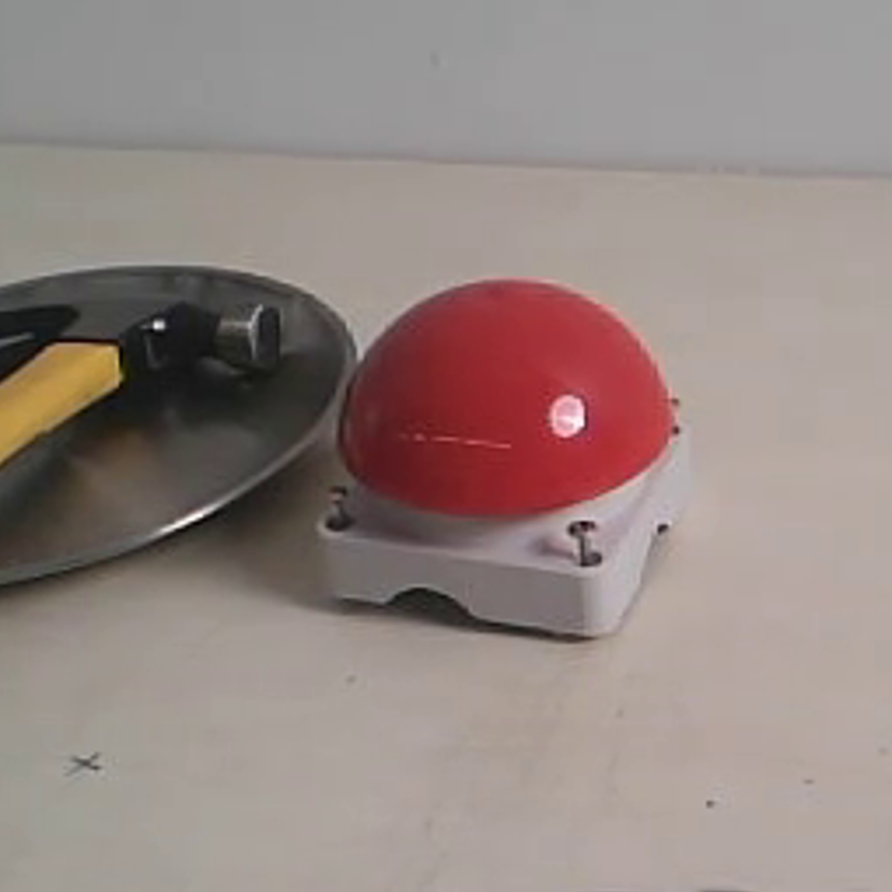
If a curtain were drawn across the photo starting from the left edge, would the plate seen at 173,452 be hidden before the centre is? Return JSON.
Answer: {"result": "yes"}
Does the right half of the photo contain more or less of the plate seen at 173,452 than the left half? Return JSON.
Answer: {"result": "less"}
